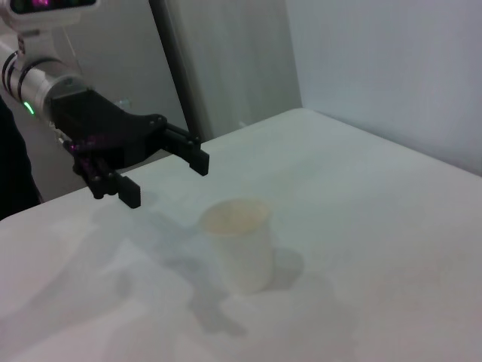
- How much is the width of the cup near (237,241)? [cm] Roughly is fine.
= 6
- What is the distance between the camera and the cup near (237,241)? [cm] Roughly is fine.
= 44
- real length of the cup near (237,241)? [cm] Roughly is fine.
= 10
